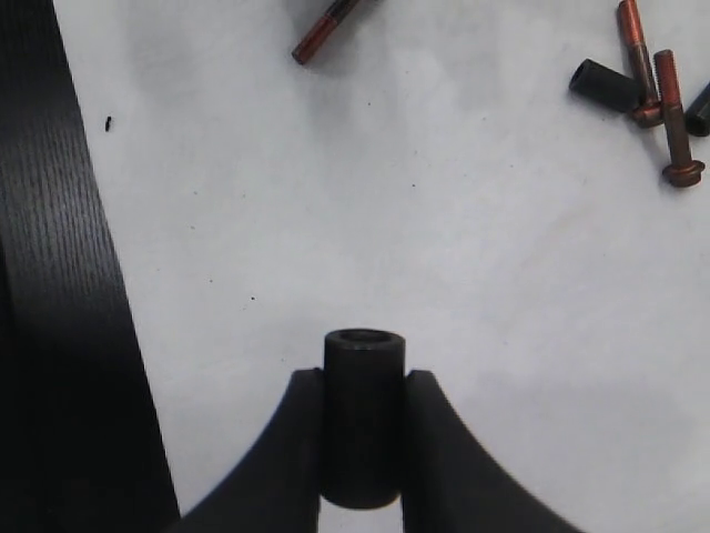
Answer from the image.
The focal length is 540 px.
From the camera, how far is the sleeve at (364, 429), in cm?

10.4 centimetres

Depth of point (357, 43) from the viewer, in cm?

30.7 centimetres

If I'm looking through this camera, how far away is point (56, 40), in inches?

11.6 inches

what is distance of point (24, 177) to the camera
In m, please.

0.288 metres

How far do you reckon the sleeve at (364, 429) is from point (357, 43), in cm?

25.1 centimetres

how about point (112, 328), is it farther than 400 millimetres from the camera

No

